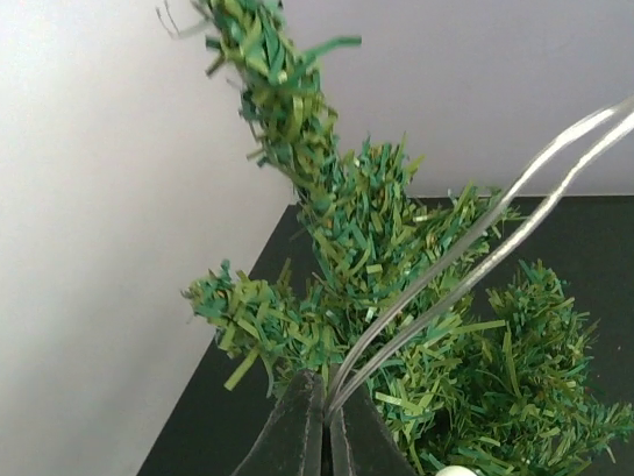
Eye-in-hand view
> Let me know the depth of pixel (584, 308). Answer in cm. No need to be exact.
53 centimetres
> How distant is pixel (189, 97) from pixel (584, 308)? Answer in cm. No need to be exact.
58 centimetres
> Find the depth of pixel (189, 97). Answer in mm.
644 millimetres
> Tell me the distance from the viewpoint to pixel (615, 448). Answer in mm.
422 millimetres
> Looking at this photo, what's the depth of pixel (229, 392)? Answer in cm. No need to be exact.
62 centimetres
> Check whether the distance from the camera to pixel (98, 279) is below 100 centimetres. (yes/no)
yes
